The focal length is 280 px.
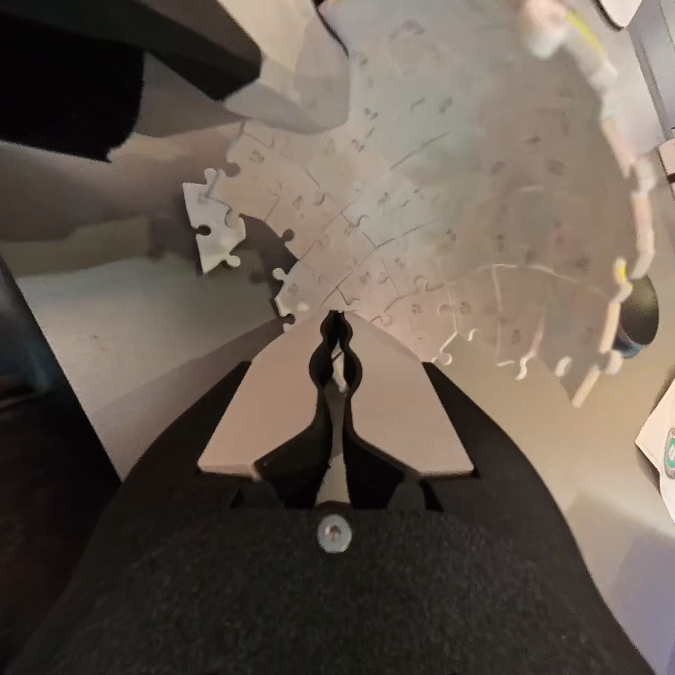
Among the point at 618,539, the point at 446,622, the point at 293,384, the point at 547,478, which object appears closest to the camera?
the point at 446,622

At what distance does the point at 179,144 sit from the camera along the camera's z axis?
0.421 feet

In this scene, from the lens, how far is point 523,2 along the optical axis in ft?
0.162

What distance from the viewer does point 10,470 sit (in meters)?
0.139

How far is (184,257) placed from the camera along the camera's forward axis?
0.407 ft

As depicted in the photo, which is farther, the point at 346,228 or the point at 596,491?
the point at 596,491

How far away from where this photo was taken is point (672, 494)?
0.252 metres

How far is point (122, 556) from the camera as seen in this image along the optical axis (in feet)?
0.161

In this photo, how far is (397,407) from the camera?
0.258 ft

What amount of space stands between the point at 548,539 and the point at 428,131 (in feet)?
0.363

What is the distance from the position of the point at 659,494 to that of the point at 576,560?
32.4cm

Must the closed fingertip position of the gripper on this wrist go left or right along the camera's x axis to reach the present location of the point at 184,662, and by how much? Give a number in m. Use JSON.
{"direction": "left", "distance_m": 0.019}

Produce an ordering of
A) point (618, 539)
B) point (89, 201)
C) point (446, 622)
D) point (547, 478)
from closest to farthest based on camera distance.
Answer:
1. point (446, 622)
2. point (89, 201)
3. point (547, 478)
4. point (618, 539)

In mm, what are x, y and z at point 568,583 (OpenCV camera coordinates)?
(38, 41, 47)

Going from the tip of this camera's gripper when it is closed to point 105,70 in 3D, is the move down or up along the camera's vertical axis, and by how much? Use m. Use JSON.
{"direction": "up", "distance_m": 0.035}

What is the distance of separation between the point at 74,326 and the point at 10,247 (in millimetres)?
34

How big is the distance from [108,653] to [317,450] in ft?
0.143

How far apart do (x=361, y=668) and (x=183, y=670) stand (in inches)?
0.90

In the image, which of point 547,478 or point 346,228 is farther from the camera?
point 547,478

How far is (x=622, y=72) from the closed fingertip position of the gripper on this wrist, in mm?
436

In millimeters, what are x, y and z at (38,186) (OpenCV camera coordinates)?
(-113, -57, 107)

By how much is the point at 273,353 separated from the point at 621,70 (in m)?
0.478

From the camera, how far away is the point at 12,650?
12.3cm

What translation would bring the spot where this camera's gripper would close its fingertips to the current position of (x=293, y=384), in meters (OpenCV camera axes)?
(-0.013, 0.024, -0.058)

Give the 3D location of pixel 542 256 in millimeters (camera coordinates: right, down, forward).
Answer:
(61, -24, 84)

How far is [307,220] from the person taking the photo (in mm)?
125

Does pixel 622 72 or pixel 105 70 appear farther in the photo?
pixel 622 72
